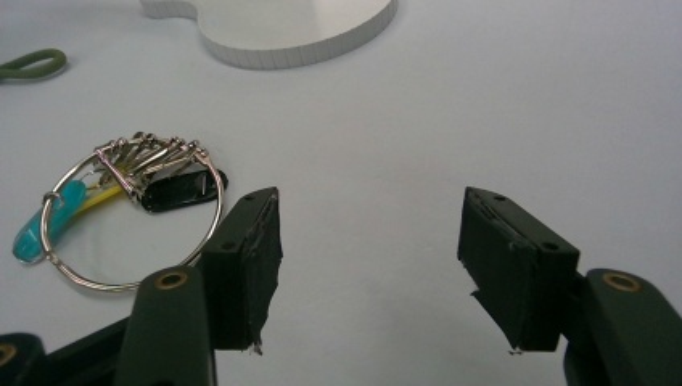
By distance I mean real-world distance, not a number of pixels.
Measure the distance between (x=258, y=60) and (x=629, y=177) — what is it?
0.23m

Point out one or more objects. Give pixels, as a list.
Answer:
- key ring [129,209]

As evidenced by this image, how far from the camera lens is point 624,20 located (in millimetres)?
236

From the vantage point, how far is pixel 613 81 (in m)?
0.20

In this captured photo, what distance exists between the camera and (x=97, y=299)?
0.531ft

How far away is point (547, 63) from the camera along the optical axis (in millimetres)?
220

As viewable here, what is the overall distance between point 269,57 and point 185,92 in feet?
0.22

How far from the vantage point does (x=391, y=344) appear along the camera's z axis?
0.14 meters

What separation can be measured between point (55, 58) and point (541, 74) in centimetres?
37.8

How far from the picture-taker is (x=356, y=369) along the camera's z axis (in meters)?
0.13

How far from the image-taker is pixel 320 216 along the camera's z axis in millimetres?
174

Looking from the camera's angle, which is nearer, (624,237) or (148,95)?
(624,237)

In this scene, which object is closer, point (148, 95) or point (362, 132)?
point (362, 132)

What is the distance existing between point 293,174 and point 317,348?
9.1 centimetres

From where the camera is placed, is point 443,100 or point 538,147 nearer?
point 538,147

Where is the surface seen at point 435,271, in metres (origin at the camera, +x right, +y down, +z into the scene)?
(0.040, 0.034, 0.149)

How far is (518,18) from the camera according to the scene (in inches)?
10.00

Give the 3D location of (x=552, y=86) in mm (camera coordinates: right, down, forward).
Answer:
(127, -64, 207)
